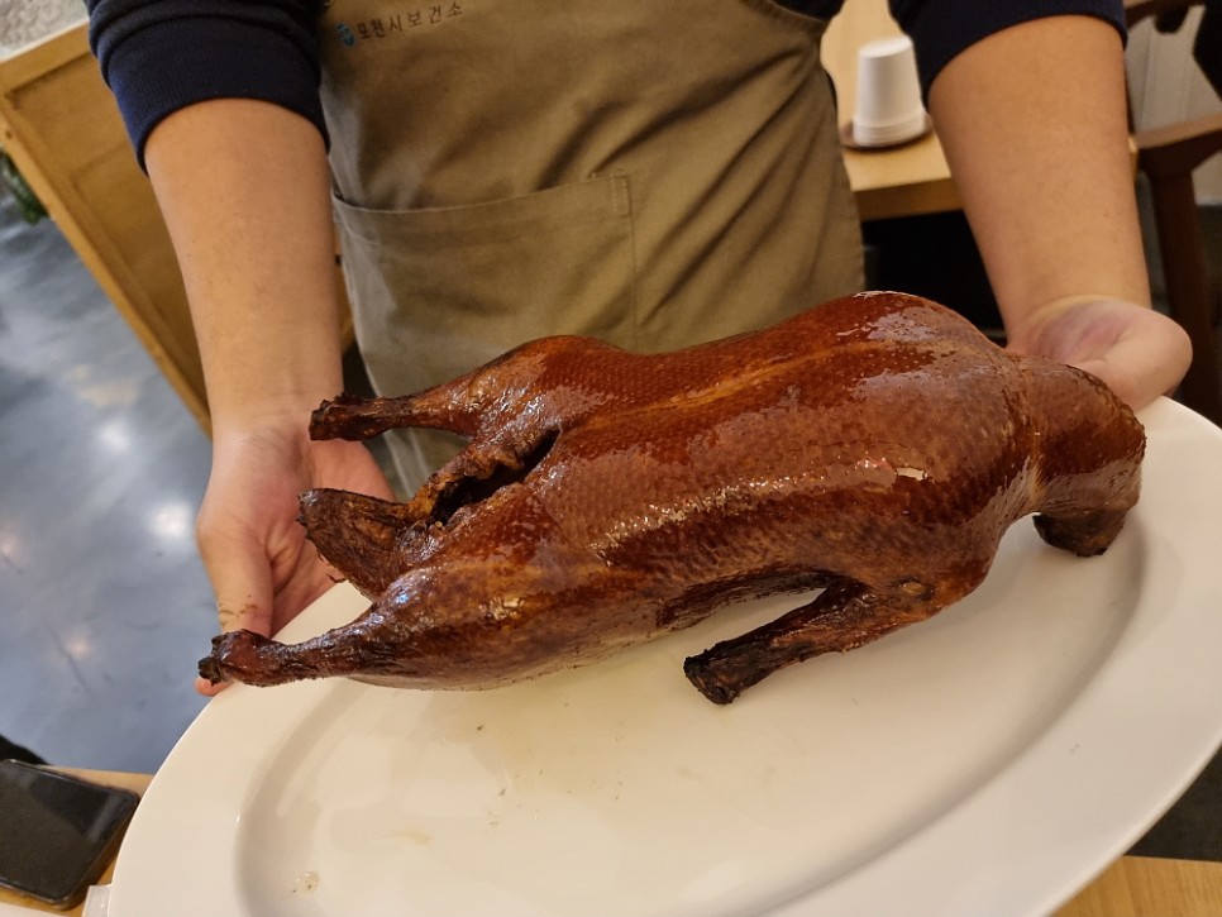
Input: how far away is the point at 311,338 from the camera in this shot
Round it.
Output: Roughly 62 cm
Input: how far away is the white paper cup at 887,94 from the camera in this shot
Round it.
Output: Roughly 88 cm
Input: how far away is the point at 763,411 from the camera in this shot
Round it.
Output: Roughly 46 cm
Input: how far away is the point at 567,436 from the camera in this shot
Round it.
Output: Roughly 49 cm
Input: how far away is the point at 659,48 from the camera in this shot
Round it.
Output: Roughly 62 cm
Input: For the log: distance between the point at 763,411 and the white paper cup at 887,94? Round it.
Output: Roughly 51 cm
